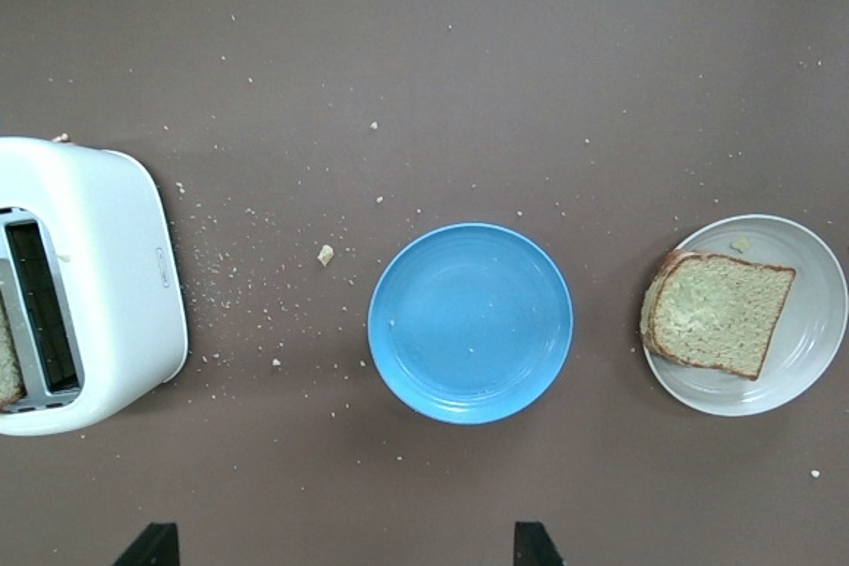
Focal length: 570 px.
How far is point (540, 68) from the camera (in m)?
0.527
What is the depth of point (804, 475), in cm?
59.2
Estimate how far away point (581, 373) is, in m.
0.578
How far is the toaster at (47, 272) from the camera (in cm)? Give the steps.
Real span ≈ 21.5 cm
Edge pixels: (14, 137), (86, 426)
Span in pixels = √((86 − 14)² + (426 − 137)²) = 298 px
Distance from the camera = focal length × real span / span in pixels = 570 × 21.5 / 298 = 41.1 cm
